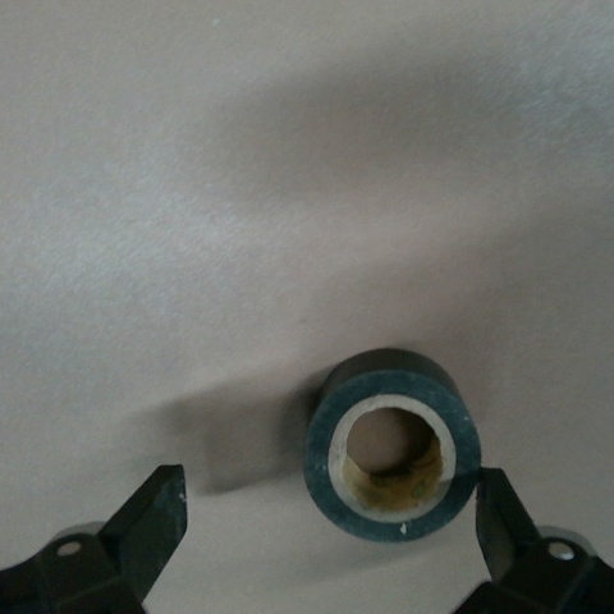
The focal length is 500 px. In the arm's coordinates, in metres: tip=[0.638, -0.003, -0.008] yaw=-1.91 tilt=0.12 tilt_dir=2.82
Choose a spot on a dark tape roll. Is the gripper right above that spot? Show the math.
Dark tape roll: pixel (390, 444)
Where the gripper would land: (331, 499)
Gap right in the image ≈ 0.019 m
Gap up in the image ≈ 0.025 m
Image right, in the arm's axes = (cos(yaw), sin(yaw)) = (cos(-1.91), sin(-1.91)) = (-0.333, -0.943)
Image up, in the arm's axes = (-sin(yaw), cos(yaw)) = (0.943, -0.333)
Move = gap right · image right + gap up · image up = 0.019 · (-0.333, -0.943) + 0.025 · (0.943, -0.333) = (0.017, -0.026) m
Target = tip + move = (0.638, -0.003) + (0.017, -0.026) = (0.655, -0.029) m
Distance to move = √(0.017² + (-0.026)²) = 0.031 m
Lined up (within 0.02 m)? 0.031 ≥ 0.02, so no
